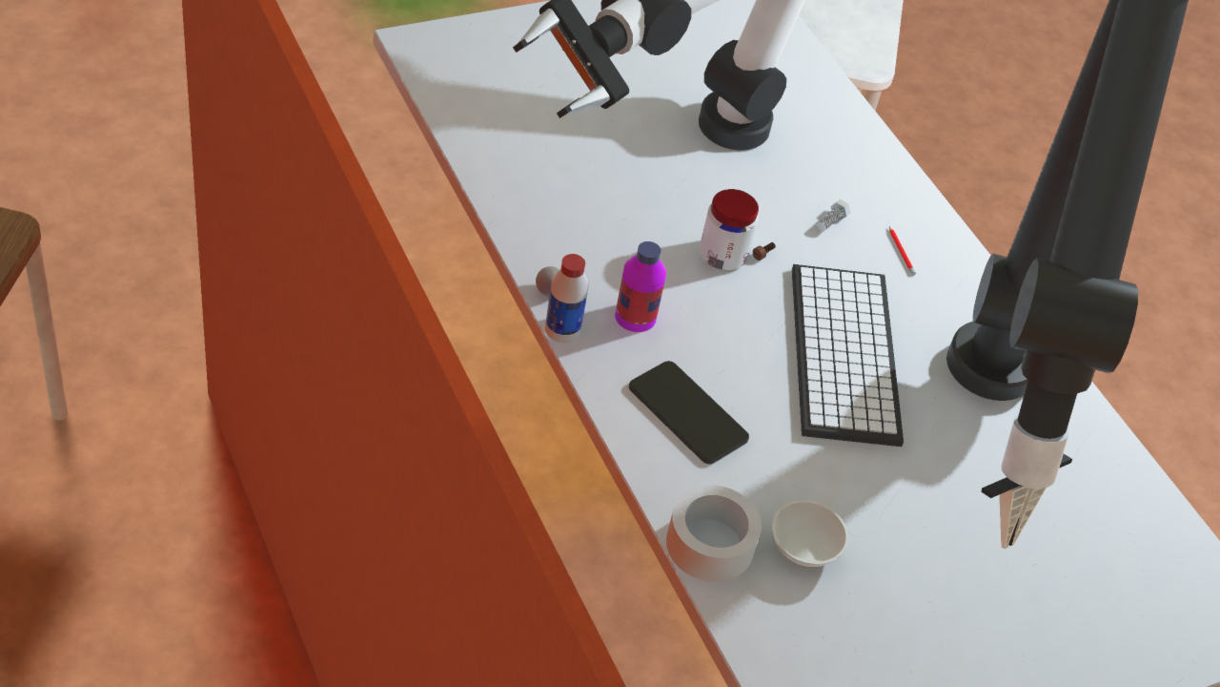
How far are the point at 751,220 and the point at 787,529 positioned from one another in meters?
0.455

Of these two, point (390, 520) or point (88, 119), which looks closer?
point (390, 520)

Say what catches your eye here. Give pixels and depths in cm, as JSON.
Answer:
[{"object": "phone", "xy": [689, 412], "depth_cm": 215.4}, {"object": "bowl", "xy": [809, 533], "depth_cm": 205.4}]

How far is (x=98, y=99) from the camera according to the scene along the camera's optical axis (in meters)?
3.554

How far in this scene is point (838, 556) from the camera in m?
2.001

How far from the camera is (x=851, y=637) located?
1.965 m

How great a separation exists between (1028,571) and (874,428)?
0.852 feet

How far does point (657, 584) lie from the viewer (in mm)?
2912

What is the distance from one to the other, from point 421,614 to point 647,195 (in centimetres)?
75.3

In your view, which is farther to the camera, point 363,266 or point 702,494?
point 702,494

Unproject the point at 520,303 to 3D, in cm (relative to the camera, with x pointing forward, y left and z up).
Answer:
(227.6, 11.9, 5.3)

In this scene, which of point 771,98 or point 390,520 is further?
point 771,98

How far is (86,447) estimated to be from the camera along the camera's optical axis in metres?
2.949

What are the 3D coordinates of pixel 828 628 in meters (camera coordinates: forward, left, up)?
(1.970, -0.253, -0.329)

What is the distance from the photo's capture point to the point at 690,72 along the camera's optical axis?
2635mm

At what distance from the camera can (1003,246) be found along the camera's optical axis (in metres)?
3.612

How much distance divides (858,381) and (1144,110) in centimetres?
60.1

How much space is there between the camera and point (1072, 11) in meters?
4.237
